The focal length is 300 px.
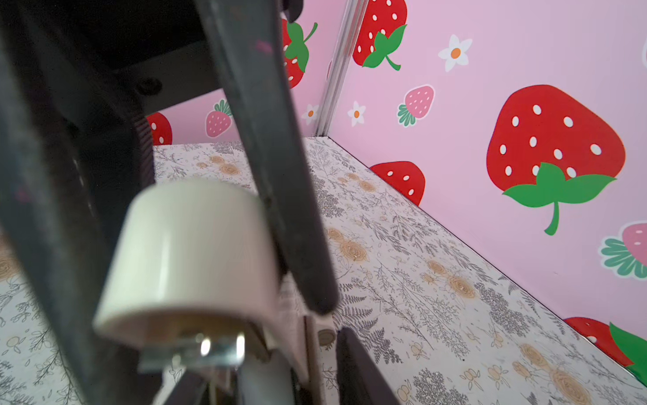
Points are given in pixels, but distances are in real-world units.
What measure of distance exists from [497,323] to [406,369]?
0.604 ft

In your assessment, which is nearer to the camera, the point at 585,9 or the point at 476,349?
the point at 476,349

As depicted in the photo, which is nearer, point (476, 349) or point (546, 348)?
point (476, 349)

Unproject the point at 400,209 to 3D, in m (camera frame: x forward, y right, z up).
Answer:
(0.643, 0.152, -0.010)

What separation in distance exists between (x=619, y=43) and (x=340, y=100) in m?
0.53

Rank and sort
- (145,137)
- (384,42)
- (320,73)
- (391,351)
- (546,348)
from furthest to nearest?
(320,73) > (384,42) > (546,348) > (391,351) > (145,137)

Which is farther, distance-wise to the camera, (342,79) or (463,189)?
(342,79)

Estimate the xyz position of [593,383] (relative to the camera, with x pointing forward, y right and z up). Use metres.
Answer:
(0.441, 0.329, -0.207)

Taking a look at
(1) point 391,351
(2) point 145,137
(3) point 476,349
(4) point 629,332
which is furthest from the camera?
(4) point 629,332

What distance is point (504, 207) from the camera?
23.19 inches

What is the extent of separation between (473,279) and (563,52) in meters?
0.35

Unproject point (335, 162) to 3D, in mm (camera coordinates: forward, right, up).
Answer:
(735, 23, 96)

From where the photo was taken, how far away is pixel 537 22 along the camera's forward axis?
0.51m

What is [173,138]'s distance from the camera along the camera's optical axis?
63.4 cm

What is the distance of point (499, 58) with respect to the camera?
55.7 cm

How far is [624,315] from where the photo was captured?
19.70 inches

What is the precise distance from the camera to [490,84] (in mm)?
574

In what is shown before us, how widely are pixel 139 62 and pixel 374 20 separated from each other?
77.3 cm

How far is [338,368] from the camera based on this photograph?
0.09 m

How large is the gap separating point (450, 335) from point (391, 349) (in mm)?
95

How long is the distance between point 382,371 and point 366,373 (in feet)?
1.01

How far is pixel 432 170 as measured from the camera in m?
0.68

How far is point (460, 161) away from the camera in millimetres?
633
